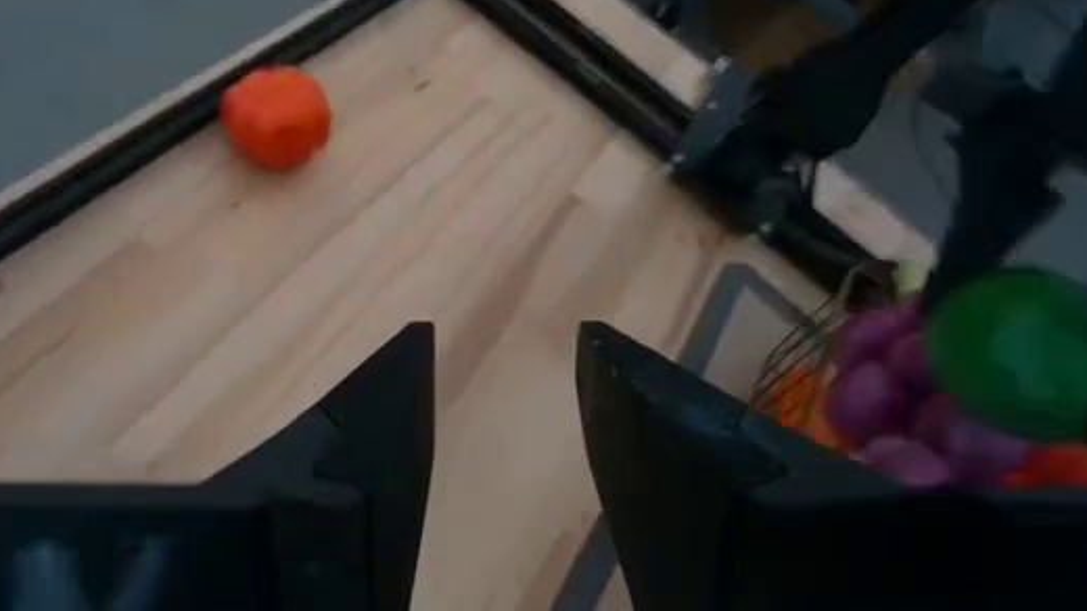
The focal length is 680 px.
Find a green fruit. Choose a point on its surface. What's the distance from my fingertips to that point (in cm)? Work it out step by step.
Where the fingertips would meet: pixel (514, 359), depth ≈ 11.0 cm
Green fruit: pixel (1021, 331), depth ≈ 26.0 cm
Forward = object depth - fingertip depth = 26.0 - 11.0 = 15.0 cm
Right of the fingertips ≈ 21.1 cm
Down from the fingertips ≈ 1.6 cm
Straight-line distance = √(forward² + right² + down²) = √(15.0² + 21.1² + 1.6²) = 25.9 cm
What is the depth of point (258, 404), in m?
0.429
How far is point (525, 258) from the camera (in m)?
0.560
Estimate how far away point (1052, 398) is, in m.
0.246
